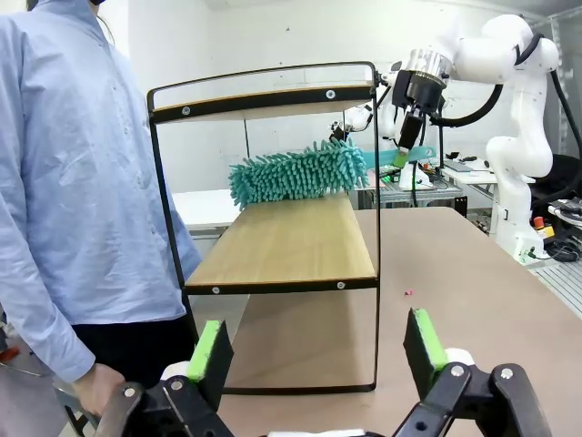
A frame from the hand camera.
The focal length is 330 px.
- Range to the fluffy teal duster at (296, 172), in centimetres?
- 63.7 cm
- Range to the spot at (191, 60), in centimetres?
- 262.5 cm
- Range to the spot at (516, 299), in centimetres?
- 49.5 cm
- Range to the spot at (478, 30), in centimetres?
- 301.4 cm
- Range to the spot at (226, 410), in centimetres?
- 35.0 cm
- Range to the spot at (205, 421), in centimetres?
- 7.9 cm
